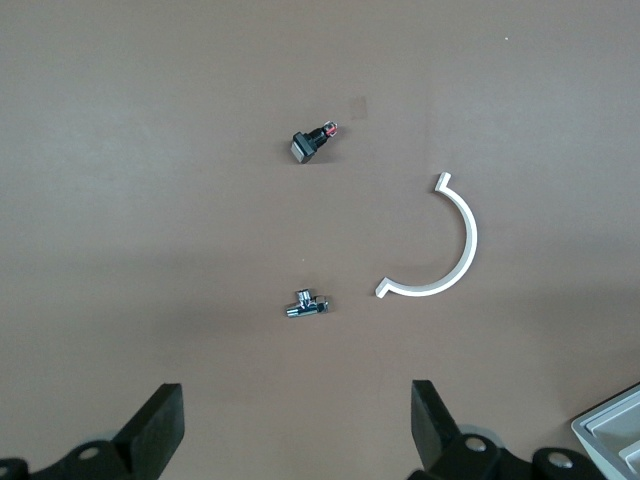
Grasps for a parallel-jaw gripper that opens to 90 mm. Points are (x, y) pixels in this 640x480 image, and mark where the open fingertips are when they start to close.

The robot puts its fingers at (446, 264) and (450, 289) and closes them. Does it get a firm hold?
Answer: Yes

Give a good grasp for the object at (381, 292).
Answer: [[452, 257], [472, 268]]

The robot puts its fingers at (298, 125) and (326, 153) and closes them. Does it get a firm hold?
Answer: Yes

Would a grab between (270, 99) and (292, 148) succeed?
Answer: No

